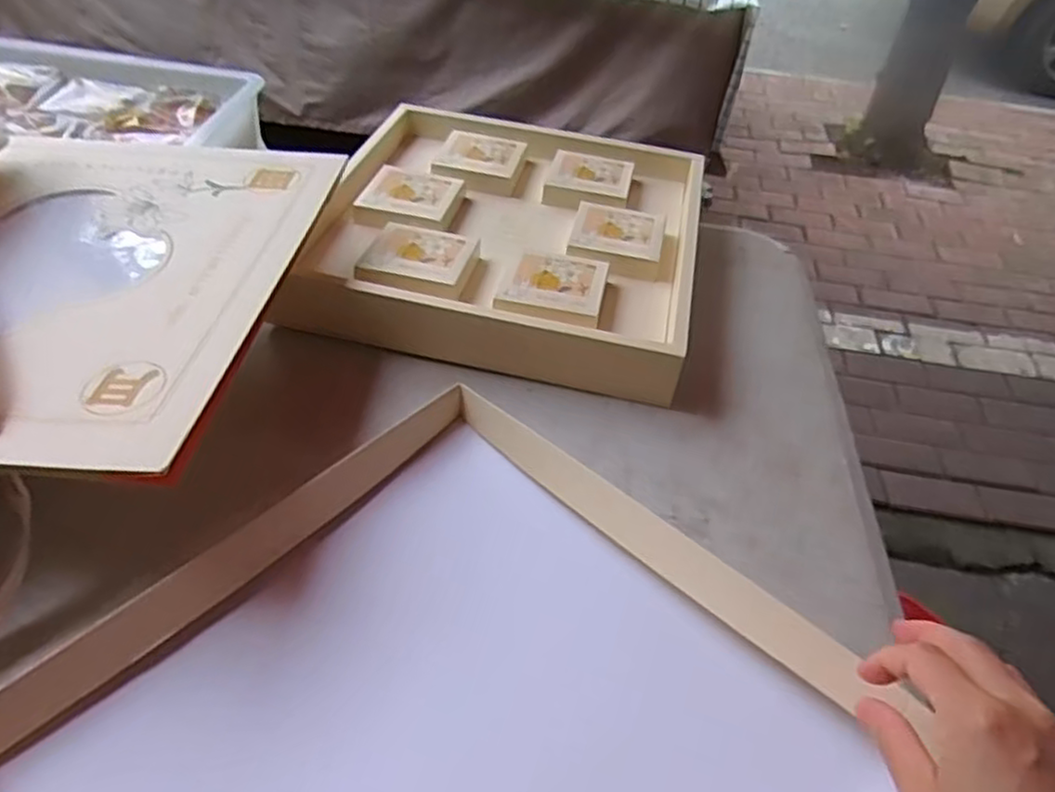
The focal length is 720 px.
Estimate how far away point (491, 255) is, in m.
0.673
